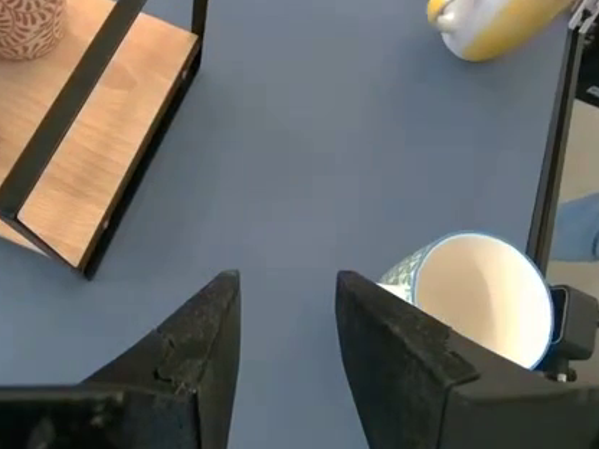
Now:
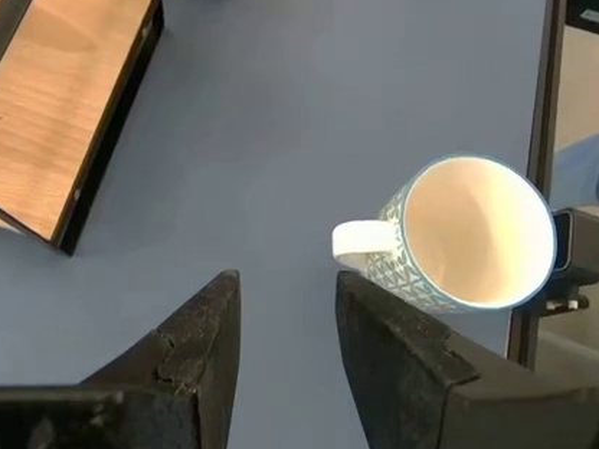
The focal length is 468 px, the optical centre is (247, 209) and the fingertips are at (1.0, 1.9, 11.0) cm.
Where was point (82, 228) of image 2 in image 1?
[104, 255]
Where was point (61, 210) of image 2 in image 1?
[89, 239]
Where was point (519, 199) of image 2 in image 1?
[521, 275]
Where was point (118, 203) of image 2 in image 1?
[140, 234]
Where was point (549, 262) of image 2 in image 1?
[546, 335]
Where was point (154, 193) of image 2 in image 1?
[175, 228]
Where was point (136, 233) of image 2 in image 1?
[154, 265]
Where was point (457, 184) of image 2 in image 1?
[466, 258]
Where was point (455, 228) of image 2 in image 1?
[462, 296]
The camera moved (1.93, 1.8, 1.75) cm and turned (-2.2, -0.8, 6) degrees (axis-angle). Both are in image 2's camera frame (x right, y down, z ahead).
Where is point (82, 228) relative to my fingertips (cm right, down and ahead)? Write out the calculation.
In image 1: (104, 255)
Lens distortion: small
With the camera's turn undone = (104, 255) rotated by (2.2, 0.8, -6) degrees = (116, 251)
Shift in x = 116 - 82 = 34 px
Pixels from centre = 116 - 247 = -131 px
Depth = (focal length × move right - pixels from centre × move ahead) / shift = (468 × 1.93 - (-131) × 1.75) / 34 = (903.24 - (-229.25)) / 34 = 1132.49 / 34 = 33.3 cm
Right of the camera = (x - centre x) × depth / focal length = (82 - 247) × 33.3 / 468 = -11.7 cm
Down from the camera = (y - centre y) × depth / focal length = (228 - 209) × 33.3 / 468 = 1.4 cm
Offset = (right, down, depth) - fingertips = (-11.7, 1.4, 33.3) - (1.0, 1.9, 11.0) = (-12.7, -0.5, 22.3) cm
Is that point where the fingertips would close? no
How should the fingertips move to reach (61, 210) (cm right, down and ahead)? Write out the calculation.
In image 1: (89, 239)
Lens distortion: small
With the camera's turn undone = (89, 239) rotated by (2.2, 0.8, -6) degrees = (100, 237)
Shift in x = 100 - 61 = 39 px
Pixels from centre = 100 - 247 = -147 px
Depth = (focal length × move right - pixels from centre × move ahead) / shift = (468 × 1.93 - (-147) × 1.75) / 39 = (903.24 - (-257.25)) / 39 = 1160.49 / 39 = 29.8 cm
Right of the camera = (x - centre x) × depth / focal length = (61 - 247) × 29.8 / 468 = -11.8 cm
Down from the camera = (y - centre y) × depth / focal length = (210 - 209) × 29.8 / 468 = 0.1 cm
Offset = (right, down, depth) - fingertips = (-11.8, 0.1, 29.8) - (1.0, 1.9, 11.0) = (-12.8, -1.8, 18.8) cm
Is that point where the fingertips would close? no
